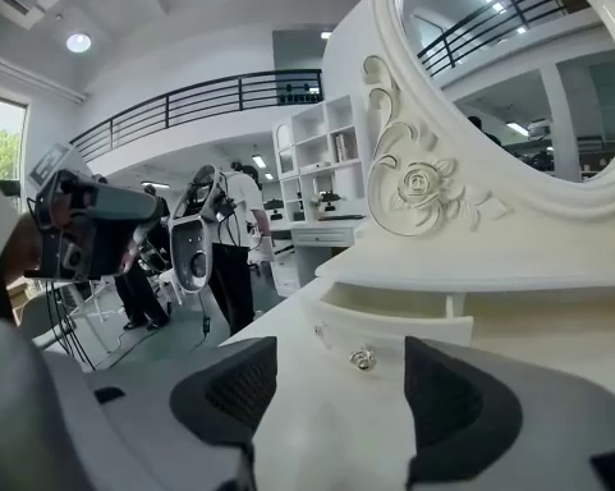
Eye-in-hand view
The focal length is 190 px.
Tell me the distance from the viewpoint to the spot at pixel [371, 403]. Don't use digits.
fourteen centimetres

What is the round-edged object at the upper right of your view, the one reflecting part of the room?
A mirror

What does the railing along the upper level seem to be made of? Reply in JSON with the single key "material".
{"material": "metal"}

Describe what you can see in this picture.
Your two dark gripper fingers are in front of an ornate white dressing table with a partly open drawer, in a bright, high-ceilinged room with people, equipment, white shelves and a railed upper level in the background.

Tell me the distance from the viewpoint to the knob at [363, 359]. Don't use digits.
fifteen centimetres

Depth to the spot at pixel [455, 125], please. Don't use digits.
nineteen centimetres

